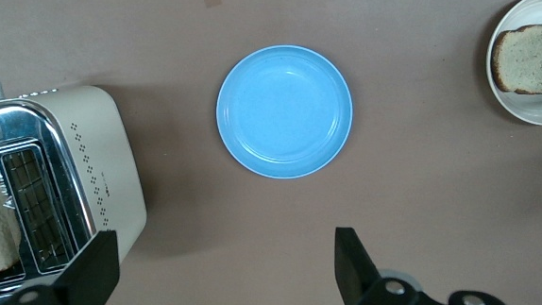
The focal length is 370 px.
Current distance from fingertips to the toaster? Use m.
About 0.294 m.
By how much, and which way, is the blue plate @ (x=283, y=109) off to the side of the gripper? Use m.
0.057 m to the right, approximately.
Distance from the jaw tips to the blue plate along the approach axis? Use m.
About 0.386 m along the axis.
you need to point at the blue plate - up or down in your camera picture?
Should be up.
